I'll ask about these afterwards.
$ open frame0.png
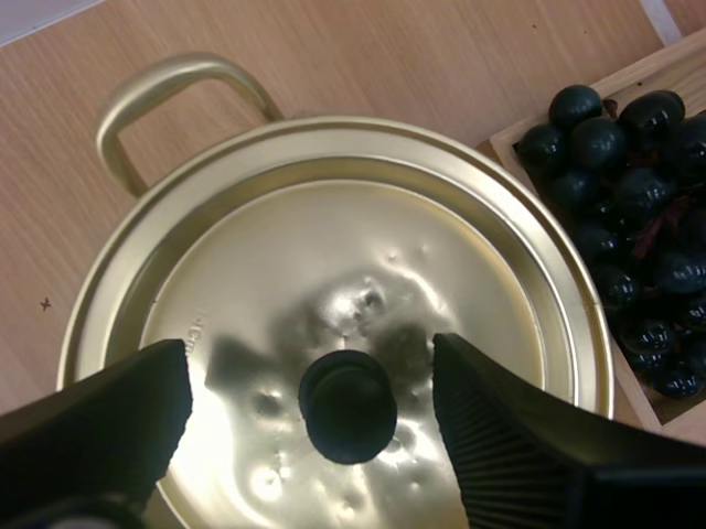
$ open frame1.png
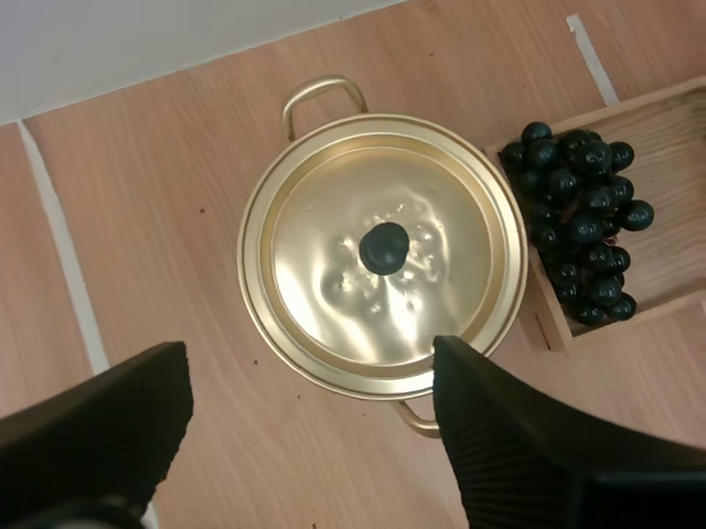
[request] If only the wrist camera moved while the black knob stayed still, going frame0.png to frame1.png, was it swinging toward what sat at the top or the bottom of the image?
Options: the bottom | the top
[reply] the bottom
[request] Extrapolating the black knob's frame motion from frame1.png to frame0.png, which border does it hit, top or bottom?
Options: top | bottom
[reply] bottom
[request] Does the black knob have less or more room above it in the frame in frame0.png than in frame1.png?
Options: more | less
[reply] more
